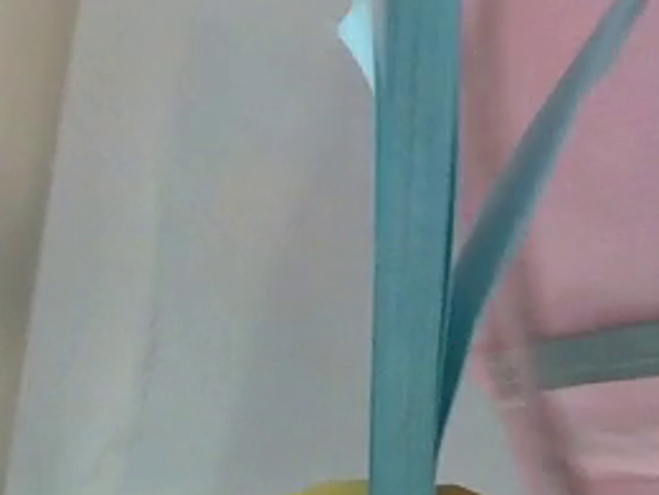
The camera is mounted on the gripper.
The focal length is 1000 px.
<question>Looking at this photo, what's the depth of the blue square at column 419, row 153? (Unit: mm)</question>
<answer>66</answer>
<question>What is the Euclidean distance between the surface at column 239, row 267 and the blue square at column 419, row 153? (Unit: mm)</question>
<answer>428</answer>
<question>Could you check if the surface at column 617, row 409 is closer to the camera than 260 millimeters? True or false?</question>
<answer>true</answer>
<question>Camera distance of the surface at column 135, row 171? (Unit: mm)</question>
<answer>603</answer>
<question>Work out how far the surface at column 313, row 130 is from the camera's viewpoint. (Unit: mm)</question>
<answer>449</answer>
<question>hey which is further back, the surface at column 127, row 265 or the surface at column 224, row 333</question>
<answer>surface at column 127, row 265</answer>
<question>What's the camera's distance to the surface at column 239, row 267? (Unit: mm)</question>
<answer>490</answer>
